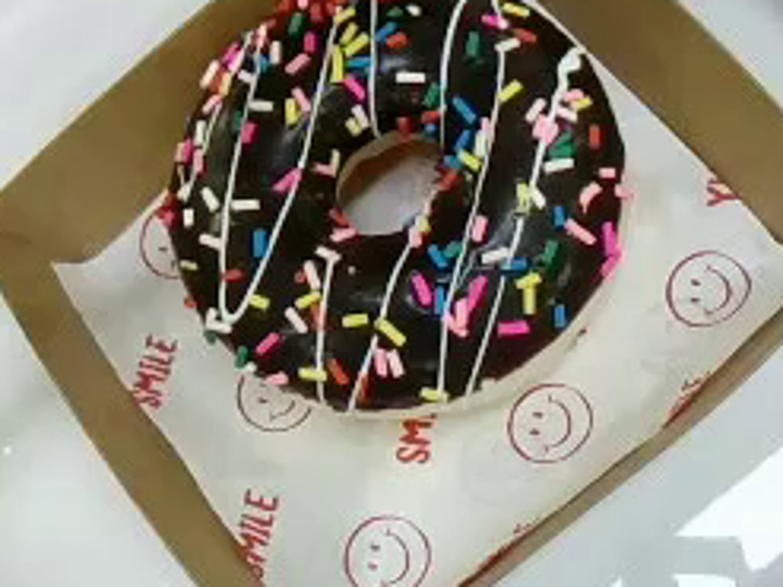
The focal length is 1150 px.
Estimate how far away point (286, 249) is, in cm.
21.3
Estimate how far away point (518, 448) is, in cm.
23.4
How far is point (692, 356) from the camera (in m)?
0.230
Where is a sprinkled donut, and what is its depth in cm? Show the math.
Pixel: (407, 318)
Opposite edges: (178, 254), (613, 126)
Size in the image = sqrt((613 - 178)^2 + (254 - 126)^2) = 453 px
Physical size ≈ 8.8 cm
Distance from the camera = focal length * physical size / size in the image = 1150 * 8.8 / 453 = 22.3 cm
